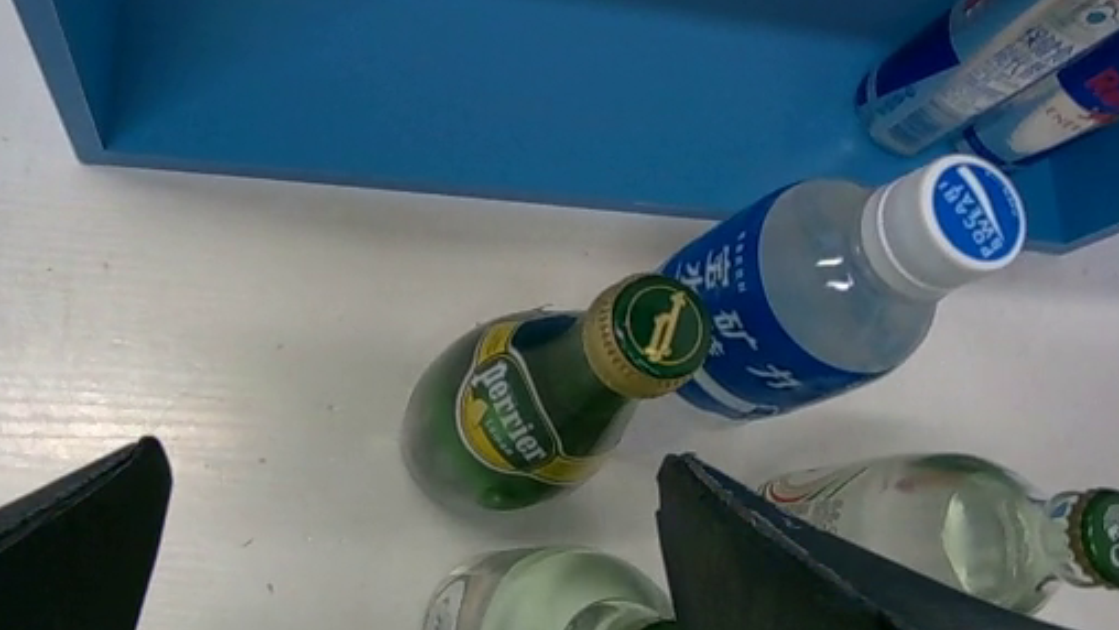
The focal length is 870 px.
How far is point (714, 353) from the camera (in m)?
0.26
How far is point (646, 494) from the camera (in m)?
0.39
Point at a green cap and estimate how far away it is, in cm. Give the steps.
Pixel: (650, 327)
Edges: (601, 379), (690, 290)
Size in the image = √((690 − 601)² + (379 − 290)²) = 126 px
True size ≈ 2.9 cm
Depth = focal length × true size ÷ size in the image = 870 × 2.9 ÷ 126 = 20.0 cm
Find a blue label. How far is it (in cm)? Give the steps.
Pixel: (758, 373)
Edges: (704, 236), (791, 409)
Size in the image = √((791 − 704)² + (409 − 236)²) = 194 px
True size ≈ 5.9 cm
Depth = focal length × true size ÷ size in the image = 870 × 5.9 ÷ 194 = 26.5 cm
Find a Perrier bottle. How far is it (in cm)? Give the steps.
Pixel: (518, 415)
Edges: (518, 313), (596, 469)
Size in the image = √((596 − 518)² + (469 − 313)²) = 174 px
True size ≈ 5.2 cm
Depth = focal length × true size ÷ size in the image = 870 × 5.2 ÷ 174 = 26.0 cm
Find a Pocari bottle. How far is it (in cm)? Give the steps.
Pixel: (822, 283)
Edges: (811, 181), (877, 377)
Size in the image = √((877 − 811)² + (377 − 181)²) = 207 px
True size ≈ 5.7 cm
Depth = focal length × true size ÷ size in the image = 870 × 5.7 ÷ 207 = 24.0 cm
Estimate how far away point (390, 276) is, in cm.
38.2
